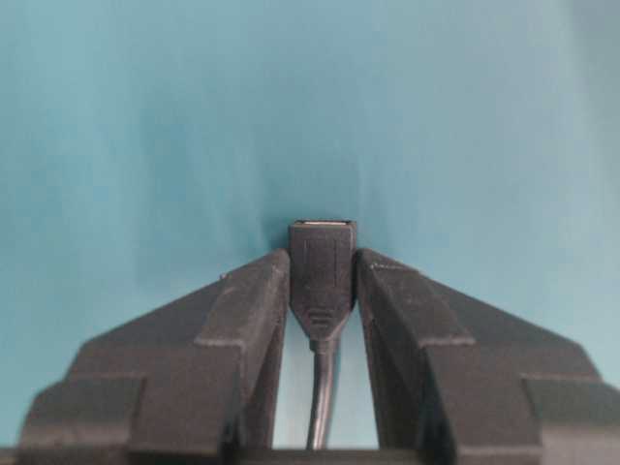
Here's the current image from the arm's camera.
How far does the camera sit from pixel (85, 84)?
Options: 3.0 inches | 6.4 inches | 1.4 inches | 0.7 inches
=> 6.4 inches
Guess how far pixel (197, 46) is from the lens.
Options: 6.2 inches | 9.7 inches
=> 6.2 inches
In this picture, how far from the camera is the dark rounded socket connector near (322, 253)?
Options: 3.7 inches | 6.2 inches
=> 6.2 inches
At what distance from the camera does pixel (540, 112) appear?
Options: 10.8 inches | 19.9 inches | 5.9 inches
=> 5.9 inches
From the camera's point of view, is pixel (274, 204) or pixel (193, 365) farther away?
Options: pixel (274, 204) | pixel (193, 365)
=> pixel (274, 204)
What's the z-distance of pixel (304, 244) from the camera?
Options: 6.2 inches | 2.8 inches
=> 6.2 inches
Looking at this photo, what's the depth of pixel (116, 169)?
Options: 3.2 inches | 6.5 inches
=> 6.5 inches
